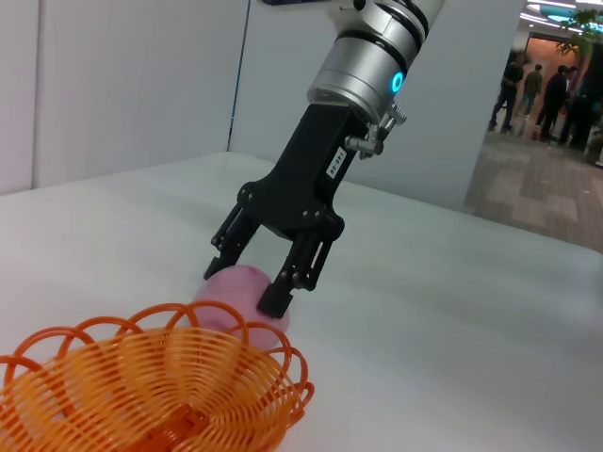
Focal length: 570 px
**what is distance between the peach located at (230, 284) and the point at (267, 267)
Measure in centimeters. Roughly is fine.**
Best guess: 14 centimetres.

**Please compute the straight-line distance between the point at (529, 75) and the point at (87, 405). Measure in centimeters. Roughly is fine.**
roughly 344 centimetres

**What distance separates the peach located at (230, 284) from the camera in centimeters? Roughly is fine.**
It's 35 centimetres away.

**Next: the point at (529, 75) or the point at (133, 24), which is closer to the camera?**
Closer: the point at (133, 24)

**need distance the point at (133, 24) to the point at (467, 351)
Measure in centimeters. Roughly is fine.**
Roughly 48 centimetres.

